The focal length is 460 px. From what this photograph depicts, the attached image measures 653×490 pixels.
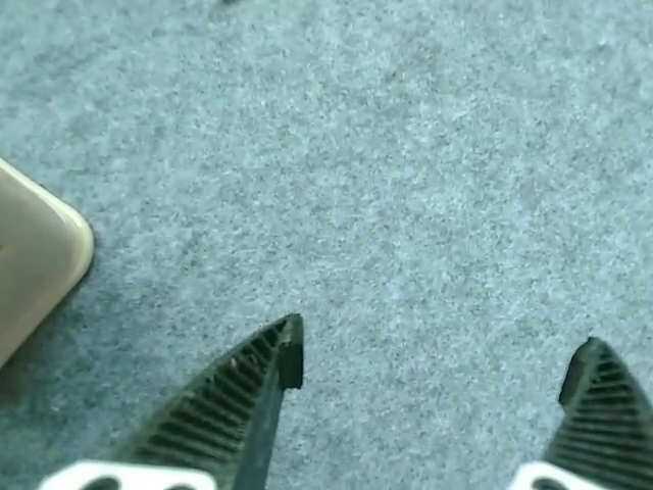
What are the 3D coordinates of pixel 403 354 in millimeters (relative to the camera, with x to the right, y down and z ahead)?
(26, 42, 177)

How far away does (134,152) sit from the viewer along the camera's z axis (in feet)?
0.600

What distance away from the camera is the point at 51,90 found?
7.27 inches

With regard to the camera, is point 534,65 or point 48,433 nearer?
point 48,433

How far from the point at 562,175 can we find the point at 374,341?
11.5 cm

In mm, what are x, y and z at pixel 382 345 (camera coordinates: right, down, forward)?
(18, 38, 176)

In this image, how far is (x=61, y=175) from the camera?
176mm

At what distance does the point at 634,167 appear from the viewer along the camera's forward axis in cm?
21.4

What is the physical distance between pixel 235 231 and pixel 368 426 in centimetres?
8.9

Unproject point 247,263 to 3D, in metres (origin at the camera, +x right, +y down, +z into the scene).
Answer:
(-0.034, 0.007, 0.178)

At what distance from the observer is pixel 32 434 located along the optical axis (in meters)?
0.153

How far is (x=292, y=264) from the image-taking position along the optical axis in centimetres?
18.0

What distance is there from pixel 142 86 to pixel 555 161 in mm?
182

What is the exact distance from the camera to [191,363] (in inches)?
6.51

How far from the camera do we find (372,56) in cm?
21.0

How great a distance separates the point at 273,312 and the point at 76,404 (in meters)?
0.073

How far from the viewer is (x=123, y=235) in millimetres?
174

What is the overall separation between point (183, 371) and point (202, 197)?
0.217 ft

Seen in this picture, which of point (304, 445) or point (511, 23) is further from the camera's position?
point (511, 23)

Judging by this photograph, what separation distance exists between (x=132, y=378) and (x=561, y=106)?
0.217 meters
